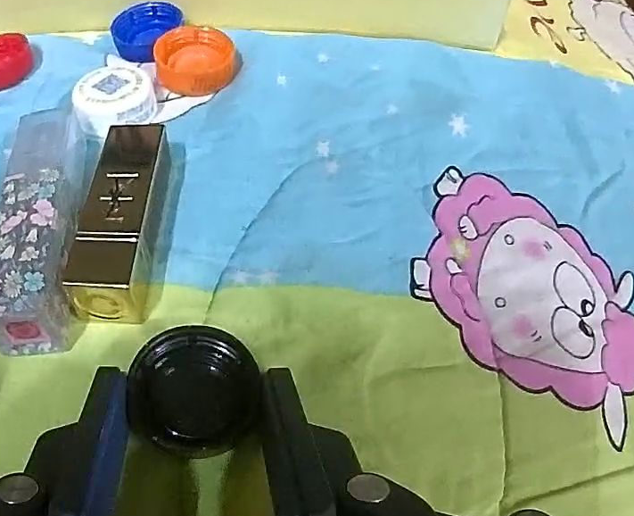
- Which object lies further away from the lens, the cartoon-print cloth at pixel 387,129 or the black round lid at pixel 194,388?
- Farther: the cartoon-print cloth
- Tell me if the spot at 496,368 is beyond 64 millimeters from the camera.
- Yes.
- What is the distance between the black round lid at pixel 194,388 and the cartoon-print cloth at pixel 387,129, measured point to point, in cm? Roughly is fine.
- My estimate is 11 centimeters.
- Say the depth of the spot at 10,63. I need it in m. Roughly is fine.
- It's about 0.19 meters away.
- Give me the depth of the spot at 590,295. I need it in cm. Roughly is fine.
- Somewhere near 16 centimeters.
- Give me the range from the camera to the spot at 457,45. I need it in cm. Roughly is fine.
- Approximately 23 centimeters.
